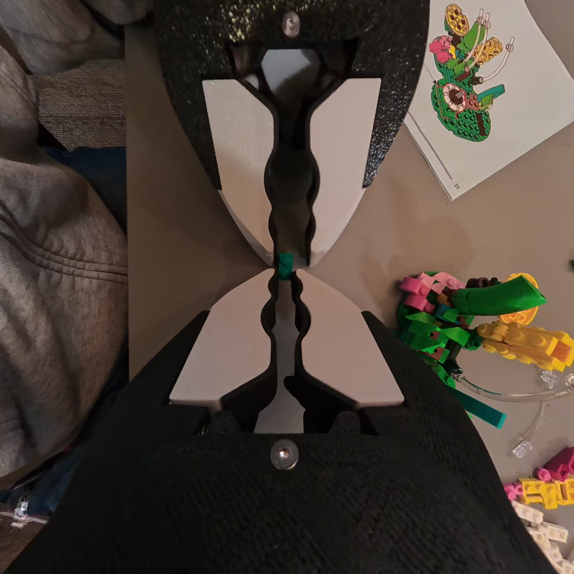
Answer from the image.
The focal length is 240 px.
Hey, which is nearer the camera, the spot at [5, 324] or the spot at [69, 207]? The spot at [5, 324], by the look of it.
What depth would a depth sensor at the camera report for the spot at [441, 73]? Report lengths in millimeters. It's roughly 169 millimetres from the lens.
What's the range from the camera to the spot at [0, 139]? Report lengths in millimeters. That's 154 millimetres.
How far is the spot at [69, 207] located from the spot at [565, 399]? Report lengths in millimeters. Roughly 403 millimetres in a straight line.
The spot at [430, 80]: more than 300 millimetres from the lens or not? No
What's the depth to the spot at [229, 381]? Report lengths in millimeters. 69 millimetres, roughly.
